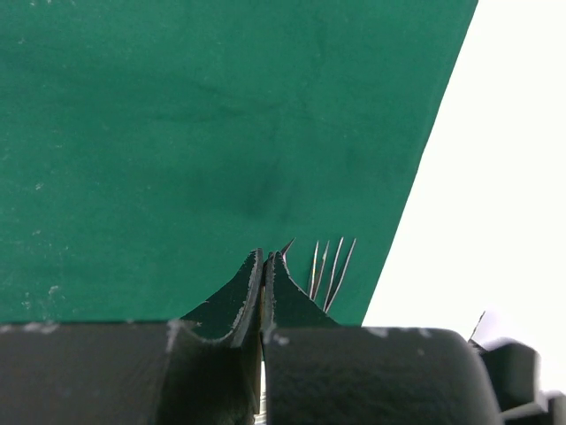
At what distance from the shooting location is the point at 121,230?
11.62 inches

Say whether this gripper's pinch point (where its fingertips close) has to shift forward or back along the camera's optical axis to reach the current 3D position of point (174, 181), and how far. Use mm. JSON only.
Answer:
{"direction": "forward", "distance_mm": 151}

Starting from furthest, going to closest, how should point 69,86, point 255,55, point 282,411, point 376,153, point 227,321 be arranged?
1. point 376,153
2. point 255,55
3. point 69,86
4. point 227,321
5. point 282,411

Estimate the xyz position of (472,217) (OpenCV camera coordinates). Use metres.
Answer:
(0.297, 0.001, 0.535)

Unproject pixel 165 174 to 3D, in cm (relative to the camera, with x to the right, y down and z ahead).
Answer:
(-9.8, -3.5, 29.5)

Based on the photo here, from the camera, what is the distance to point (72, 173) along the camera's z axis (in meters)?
0.262

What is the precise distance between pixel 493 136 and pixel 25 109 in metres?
0.537

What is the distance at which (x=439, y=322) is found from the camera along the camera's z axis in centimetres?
61.2

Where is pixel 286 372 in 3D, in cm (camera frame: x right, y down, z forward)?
(0.1, 1.4, 3.1)

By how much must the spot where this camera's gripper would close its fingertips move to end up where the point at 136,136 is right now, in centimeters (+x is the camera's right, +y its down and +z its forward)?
(-10.9, -8.0, 12.4)

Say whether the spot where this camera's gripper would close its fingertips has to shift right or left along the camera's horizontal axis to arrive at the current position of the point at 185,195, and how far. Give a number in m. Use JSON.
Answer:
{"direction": "left", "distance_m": 0.080}

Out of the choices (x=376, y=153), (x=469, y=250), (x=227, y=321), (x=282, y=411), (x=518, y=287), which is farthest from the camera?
(x=518, y=287)

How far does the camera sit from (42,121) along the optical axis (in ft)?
0.791

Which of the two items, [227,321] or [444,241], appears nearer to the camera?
[227,321]

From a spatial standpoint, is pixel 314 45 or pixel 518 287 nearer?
pixel 314 45

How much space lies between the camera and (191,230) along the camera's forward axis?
32.4cm

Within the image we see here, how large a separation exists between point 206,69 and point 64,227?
0.170 m

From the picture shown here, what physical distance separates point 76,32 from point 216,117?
11.2cm

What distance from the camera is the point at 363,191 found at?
1.327ft

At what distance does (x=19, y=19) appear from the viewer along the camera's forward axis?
0.710ft

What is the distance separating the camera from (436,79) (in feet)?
1.283

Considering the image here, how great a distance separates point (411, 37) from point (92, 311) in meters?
0.408

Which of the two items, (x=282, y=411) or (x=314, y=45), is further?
(x=314, y=45)

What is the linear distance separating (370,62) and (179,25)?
0.186 m

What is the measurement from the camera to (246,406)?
2.79 inches

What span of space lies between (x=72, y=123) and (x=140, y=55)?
70mm

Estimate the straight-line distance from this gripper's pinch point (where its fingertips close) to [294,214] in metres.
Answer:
0.223
